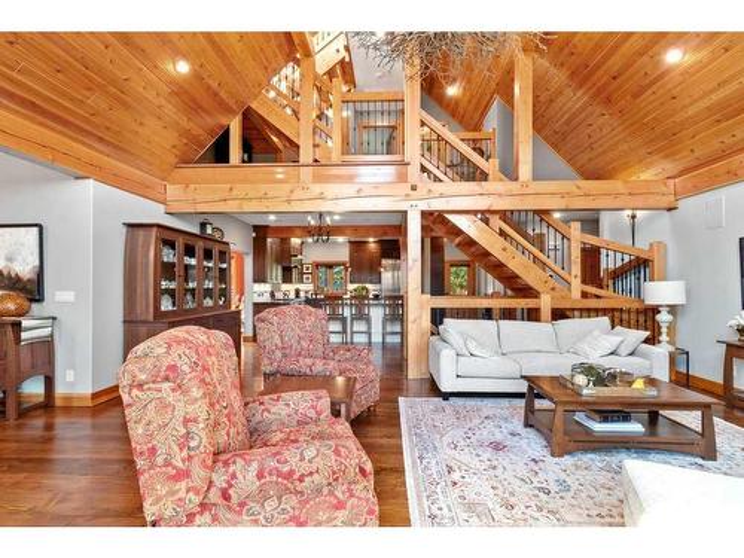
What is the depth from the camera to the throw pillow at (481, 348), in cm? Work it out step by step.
Edges: (465, 337), (497, 356)
True span across the view ≈ 38.8 cm
Span in pixels = √((497 − 465)² + (356 − 337)²) = 37 px
Focal length ≈ 410 px
Distance from the camera = focal length × true span / span in pixels = 410 × 38.8 / 37 = 429.9 cm
